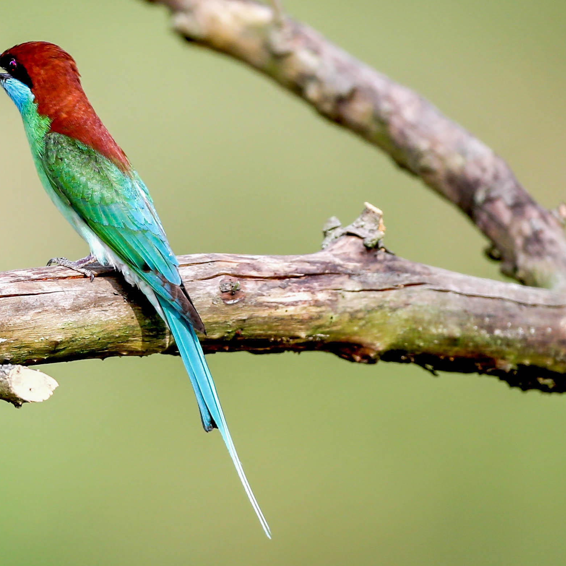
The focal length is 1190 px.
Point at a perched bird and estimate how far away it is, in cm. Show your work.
Location: (105, 204)
Opposite edges: (17, 46), (267, 532)
Span in pixels = sqrt((267 - 17)^2 + (532 - 46)^2) = 547 px
Physical span: about 26.0 cm
Distance = focal length * physical span / span in pixels = 1190 * 26.0 / 547 = 56.6 cm
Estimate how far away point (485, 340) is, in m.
0.56
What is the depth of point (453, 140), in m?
0.69
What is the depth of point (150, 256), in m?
0.52
